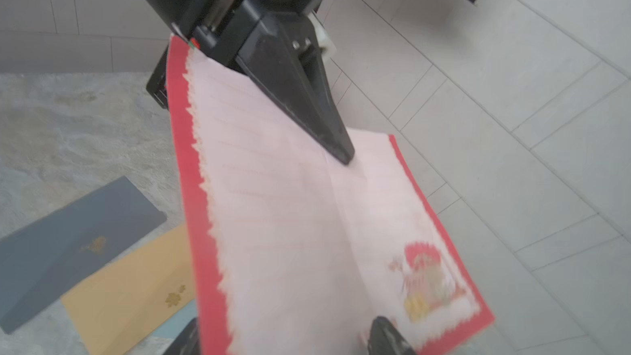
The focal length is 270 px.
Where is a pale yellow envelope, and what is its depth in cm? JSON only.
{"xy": [130, 296], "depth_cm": 38.5}
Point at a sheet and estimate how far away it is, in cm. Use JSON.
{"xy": [321, 246], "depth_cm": 10.9}
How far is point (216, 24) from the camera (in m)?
0.126
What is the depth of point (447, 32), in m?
0.494
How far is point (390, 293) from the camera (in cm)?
12.4
